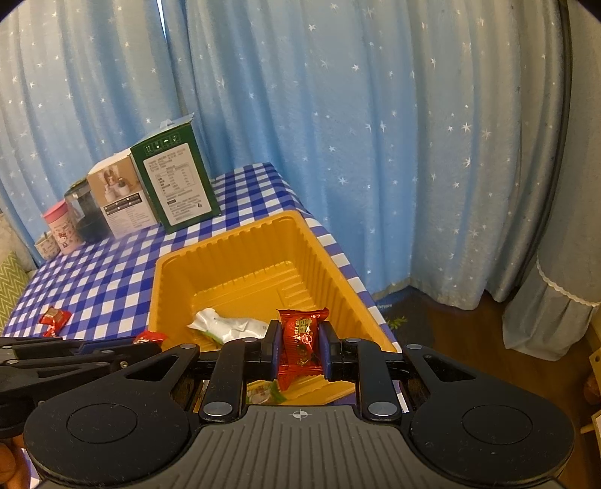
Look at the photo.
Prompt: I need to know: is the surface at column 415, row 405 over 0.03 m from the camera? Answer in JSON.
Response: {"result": true}

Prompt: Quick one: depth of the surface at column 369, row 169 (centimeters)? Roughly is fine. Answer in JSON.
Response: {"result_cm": 83}

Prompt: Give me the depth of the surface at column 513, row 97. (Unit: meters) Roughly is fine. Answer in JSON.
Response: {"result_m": 0.54}

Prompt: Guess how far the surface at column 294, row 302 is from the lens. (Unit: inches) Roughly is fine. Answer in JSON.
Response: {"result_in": 14}

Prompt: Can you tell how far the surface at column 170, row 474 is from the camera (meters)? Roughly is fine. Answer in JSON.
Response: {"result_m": 0.04}

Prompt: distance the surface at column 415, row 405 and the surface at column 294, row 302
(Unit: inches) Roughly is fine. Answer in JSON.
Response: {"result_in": 11}

